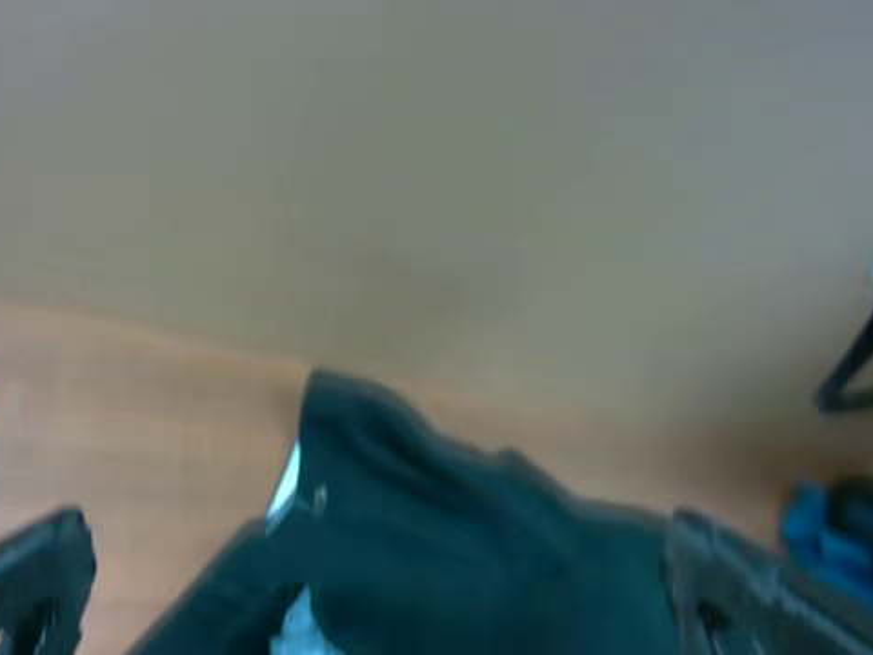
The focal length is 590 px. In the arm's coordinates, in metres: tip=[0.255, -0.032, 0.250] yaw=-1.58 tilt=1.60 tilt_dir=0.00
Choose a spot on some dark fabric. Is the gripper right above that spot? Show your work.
Dark fabric: pixel (451, 561)
Where the gripper would land: below the picture
Error right in the picture ≈ 0.140 m
Error up in the picture ≈ 0.276 m
Picture right, in the arm's axes = (cos(yaw), sin(yaw)) = (cos(-1.58), sin(-1.58)) = (-0.009, -1.000)
Picture up, in the arm's axes = (-sin(yaw), cos(yaw)) = (1.000, -0.009)
Move = error right · picture right + error up · picture up = 0.140 · (-0.009, -1.000) + 0.276 · (1.000, -0.009) = (0.275, -0.142) m
Goal = tip + move = (0.255, -0.032) + (0.275, -0.142) = (0.530, -0.174) m
Distance to move = √(0.275² + (-0.142)²) = 0.309 m
Lined up (within 0.02 m)? 0.309 ≥ 0.02, so no
